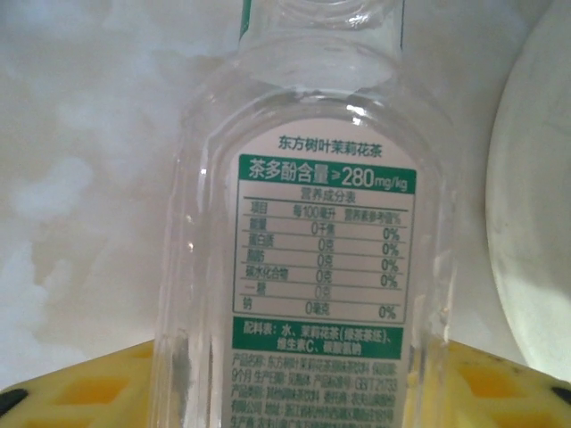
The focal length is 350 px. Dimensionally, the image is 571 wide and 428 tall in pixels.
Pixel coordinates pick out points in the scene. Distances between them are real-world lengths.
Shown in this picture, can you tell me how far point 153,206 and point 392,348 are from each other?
0.277ft

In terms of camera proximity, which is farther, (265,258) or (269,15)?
(269,15)

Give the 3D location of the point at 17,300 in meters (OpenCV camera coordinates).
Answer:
(-0.085, 0.026, 0.110)

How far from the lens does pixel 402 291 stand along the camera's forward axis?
0.063 metres

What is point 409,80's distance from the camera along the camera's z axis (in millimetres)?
119

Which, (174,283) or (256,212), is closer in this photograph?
(256,212)

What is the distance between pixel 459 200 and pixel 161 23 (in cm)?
11.6

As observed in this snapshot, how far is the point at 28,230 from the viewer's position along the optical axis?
11.0cm

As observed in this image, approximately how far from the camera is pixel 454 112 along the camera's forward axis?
0.398ft

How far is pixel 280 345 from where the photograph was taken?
63 millimetres

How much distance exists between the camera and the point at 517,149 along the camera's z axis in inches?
4.13

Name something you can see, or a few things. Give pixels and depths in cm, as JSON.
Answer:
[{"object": "green-labelled bottle", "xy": [317, 250], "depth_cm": 6.3}]

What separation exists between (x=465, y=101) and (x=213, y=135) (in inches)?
3.44

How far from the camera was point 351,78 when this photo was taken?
116 millimetres

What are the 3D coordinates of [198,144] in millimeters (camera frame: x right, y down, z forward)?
(-28, -23, 113)

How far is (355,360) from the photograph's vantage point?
0.063 meters

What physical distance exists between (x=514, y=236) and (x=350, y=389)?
0.076 m

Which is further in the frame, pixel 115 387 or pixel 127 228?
pixel 127 228
